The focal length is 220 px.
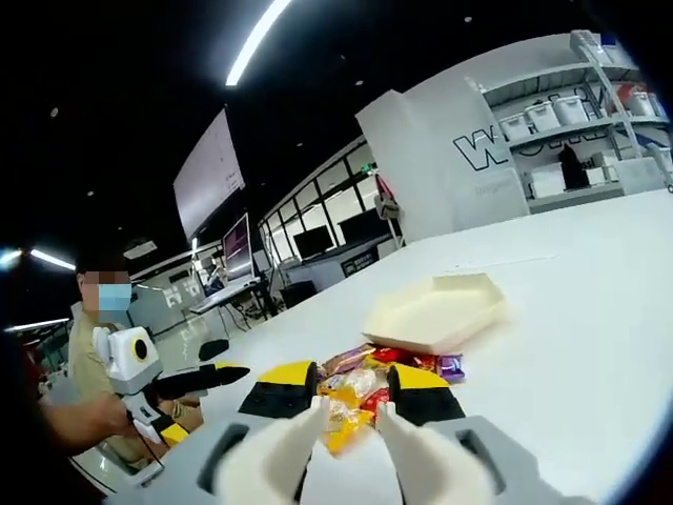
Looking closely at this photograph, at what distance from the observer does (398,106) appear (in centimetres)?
229.3

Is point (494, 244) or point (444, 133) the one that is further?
point (444, 133)

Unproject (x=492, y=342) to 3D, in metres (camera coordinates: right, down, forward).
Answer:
(0.165, 0.090, 0.207)

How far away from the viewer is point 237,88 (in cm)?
147.9

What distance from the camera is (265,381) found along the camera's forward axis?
77 mm

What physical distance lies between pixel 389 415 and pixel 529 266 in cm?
43.3

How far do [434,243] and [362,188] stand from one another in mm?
3211

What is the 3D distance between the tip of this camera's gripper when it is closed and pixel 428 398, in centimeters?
5.7

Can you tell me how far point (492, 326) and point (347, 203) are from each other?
421.3 centimetres

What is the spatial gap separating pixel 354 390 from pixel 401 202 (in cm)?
278.7

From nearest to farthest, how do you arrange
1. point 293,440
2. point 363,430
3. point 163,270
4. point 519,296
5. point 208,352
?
point 293,440
point 363,430
point 519,296
point 208,352
point 163,270

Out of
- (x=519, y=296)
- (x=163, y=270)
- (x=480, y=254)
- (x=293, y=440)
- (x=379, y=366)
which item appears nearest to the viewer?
(x=293, y=440)

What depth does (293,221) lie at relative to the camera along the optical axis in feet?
17.212

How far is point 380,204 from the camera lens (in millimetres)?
2775

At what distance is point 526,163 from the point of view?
1.657m

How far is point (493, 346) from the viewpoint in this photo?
0.199 meters

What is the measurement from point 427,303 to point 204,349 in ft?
1.823

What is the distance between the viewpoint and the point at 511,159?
55.01 inches

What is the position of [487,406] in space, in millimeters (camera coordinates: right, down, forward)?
(114, 118, 130)

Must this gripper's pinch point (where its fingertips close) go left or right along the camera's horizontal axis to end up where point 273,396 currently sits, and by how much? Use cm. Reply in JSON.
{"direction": "left", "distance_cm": 3.9}

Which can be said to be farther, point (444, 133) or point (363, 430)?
point (444, 133)

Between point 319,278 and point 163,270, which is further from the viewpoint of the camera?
point 163,270

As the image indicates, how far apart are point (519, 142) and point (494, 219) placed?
1.108 meters

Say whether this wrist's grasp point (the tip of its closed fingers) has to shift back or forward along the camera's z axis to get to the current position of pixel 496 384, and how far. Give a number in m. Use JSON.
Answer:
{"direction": "forward", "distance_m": 0.020}

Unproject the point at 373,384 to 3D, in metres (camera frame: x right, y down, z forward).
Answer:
(0.025, 0.125, 0.208)

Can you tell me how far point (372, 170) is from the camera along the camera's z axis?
364.1 centimetres

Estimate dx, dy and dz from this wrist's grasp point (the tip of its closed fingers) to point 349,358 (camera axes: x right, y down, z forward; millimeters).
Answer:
(-12, 66, 142)
